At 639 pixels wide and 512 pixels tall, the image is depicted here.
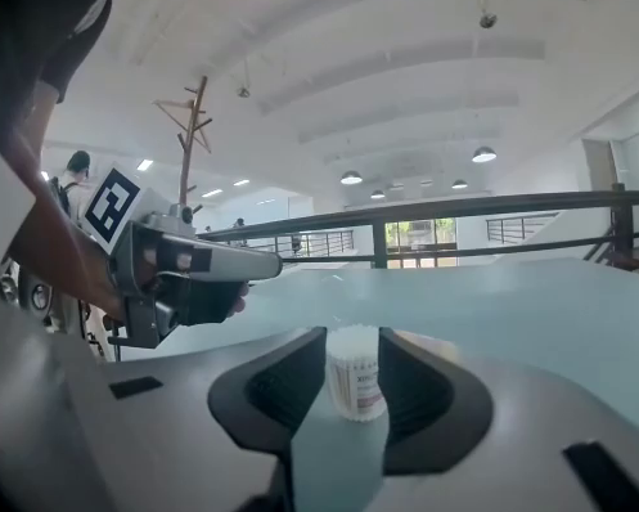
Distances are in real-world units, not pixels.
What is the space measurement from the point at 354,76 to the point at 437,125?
2.343 m

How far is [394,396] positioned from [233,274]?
145 millimetres

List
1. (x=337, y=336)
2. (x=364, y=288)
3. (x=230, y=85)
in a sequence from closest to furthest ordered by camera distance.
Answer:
(x=337, y=336)
(x=364, y=288)
(x=230, y=85)

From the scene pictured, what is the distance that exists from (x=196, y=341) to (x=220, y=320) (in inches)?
8.88

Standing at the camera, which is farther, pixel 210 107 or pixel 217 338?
pixel 210 107

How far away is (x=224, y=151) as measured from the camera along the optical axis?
4.055m

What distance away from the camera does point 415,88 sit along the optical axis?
8.403 ft

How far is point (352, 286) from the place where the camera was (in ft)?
1.965

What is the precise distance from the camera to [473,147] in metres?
3.588

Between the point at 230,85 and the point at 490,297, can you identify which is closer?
the point at 490,297

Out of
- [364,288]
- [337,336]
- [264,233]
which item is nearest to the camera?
[337,336]

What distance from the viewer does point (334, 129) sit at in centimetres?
395.7

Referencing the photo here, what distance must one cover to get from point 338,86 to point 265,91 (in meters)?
1.348

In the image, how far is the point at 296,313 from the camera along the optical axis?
0.452m

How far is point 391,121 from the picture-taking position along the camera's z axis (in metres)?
3.480

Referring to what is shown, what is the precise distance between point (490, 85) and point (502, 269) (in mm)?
4375

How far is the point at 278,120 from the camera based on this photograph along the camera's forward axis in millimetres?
3704

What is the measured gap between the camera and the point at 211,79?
2212 millimetres

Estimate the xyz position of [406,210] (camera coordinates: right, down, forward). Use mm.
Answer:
(374, -195, 762)

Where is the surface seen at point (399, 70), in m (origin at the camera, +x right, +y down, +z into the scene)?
(1.232, -3.150, 2.238)

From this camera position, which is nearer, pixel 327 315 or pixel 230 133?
pixel 327 315

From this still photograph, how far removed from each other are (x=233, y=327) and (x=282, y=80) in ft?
12.569

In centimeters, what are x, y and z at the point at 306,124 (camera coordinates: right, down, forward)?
(-38.4, -296.6, 386.1)
